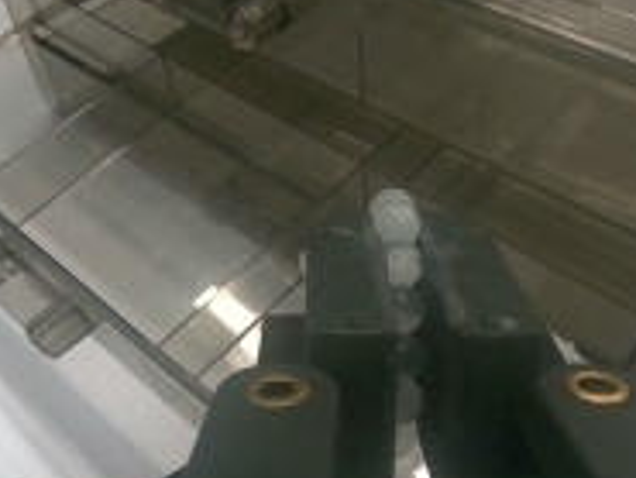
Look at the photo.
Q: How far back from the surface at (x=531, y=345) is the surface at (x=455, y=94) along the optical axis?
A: 5.9 centimetres
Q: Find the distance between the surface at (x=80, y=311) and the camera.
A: 15.3 centimetres
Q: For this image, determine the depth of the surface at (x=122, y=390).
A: 20.0 centimetres
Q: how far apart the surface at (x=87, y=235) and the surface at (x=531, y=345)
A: 19.1 centimetres
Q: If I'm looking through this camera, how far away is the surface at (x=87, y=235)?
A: 24.2 centimetres
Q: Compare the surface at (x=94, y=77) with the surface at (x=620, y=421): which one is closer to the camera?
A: the surface at (x=620, y=421)
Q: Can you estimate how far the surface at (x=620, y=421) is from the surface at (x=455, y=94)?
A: 8.1 centimetres
